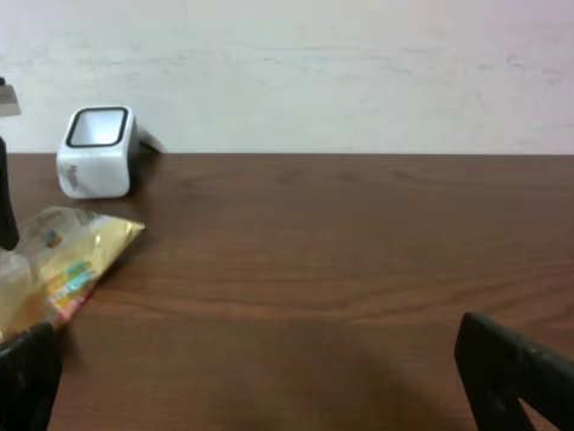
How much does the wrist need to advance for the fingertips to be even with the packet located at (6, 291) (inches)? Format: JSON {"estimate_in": 6.9}
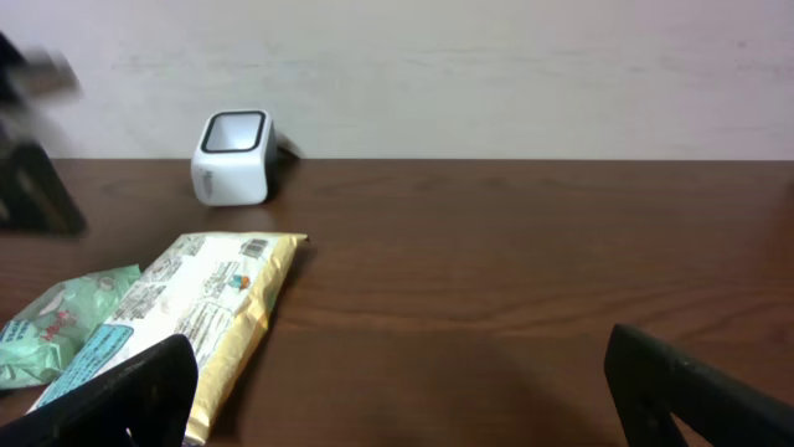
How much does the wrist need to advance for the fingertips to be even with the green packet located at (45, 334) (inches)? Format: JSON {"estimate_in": 5.6}
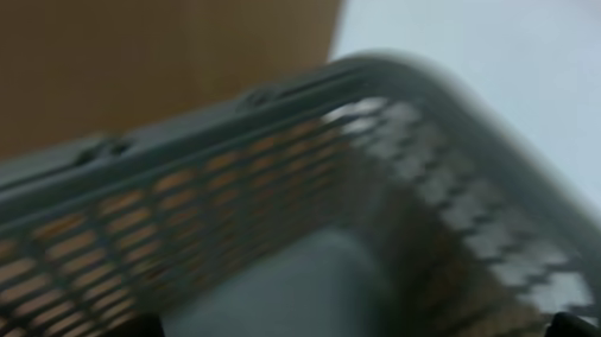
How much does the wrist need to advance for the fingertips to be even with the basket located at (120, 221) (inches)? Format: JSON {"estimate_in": 6.4}
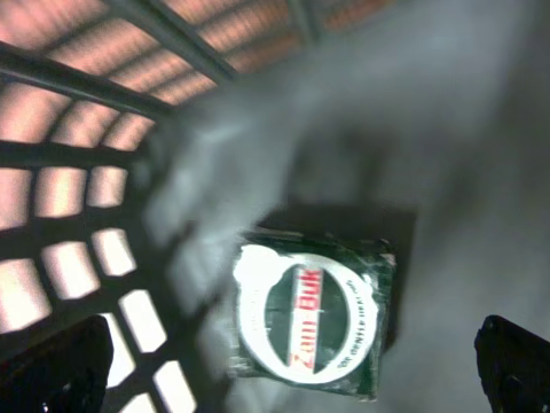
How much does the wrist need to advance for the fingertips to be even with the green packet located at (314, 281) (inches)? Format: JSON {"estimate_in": 2.0}
